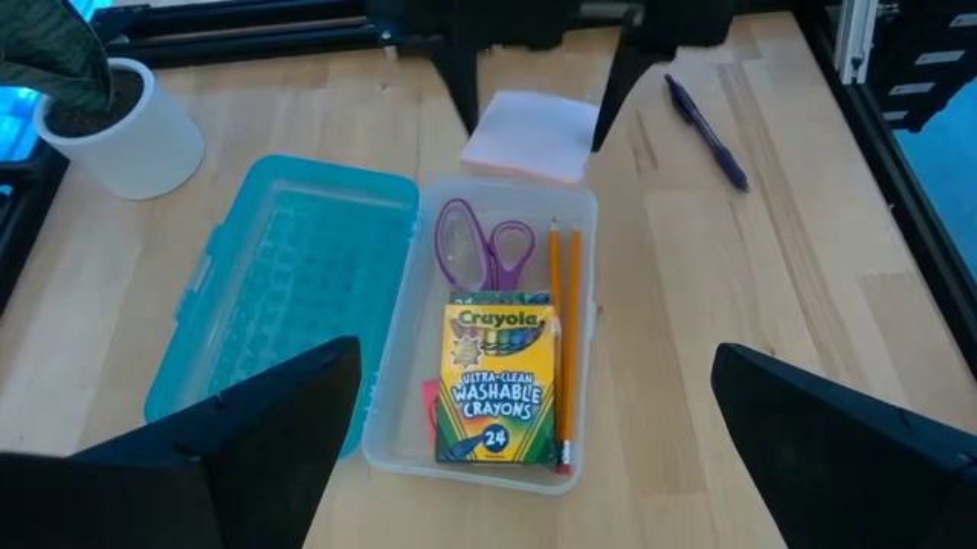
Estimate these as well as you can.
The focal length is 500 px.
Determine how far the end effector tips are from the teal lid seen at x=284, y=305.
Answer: 30 centimeters.
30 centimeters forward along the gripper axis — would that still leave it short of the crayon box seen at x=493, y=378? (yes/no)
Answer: No.
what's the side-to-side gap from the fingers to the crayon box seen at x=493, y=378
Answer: Left 1 centimeter.
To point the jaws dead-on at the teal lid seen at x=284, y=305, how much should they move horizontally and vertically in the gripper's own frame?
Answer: It's 16 centimeters left and 9 centimeters down.
